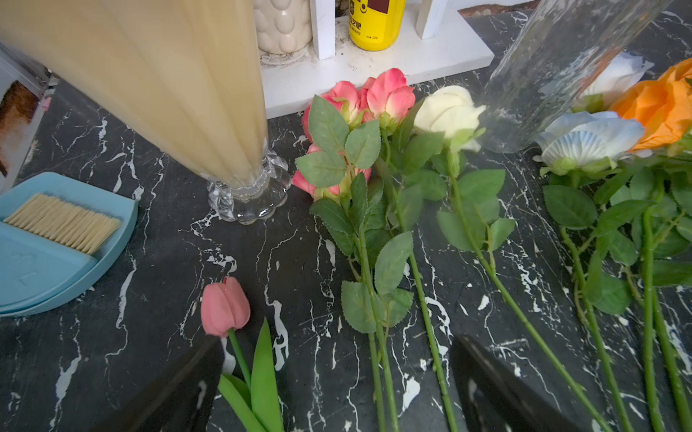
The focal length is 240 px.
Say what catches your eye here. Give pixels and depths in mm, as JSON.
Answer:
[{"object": "pink tulip", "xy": [223, 306], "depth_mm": 194}]

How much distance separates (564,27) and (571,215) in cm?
16.2

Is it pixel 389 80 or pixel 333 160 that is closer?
pixel 333 160

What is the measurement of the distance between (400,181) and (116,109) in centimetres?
23.8

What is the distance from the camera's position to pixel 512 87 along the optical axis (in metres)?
0.24

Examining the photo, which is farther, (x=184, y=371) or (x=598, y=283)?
(x=598, y=283)

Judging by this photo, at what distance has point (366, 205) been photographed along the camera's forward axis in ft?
0.67

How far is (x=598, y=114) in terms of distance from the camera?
0.763 ft

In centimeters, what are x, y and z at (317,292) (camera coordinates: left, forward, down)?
(2.0, 22.8, 7.2)

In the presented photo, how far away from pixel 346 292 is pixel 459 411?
0.408ft

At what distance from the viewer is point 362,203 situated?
20.6 centimetres

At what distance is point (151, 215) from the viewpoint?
0.26m

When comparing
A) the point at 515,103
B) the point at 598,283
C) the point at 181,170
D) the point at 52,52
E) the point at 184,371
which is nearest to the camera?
the point at 184,371

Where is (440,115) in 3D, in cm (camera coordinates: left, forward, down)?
(-11.1, 26.4, -9.8)

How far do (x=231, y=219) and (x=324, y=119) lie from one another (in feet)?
0.45

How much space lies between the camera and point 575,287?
228mm

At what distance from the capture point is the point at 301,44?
1.115ft

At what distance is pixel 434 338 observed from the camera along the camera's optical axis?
8.27 inches
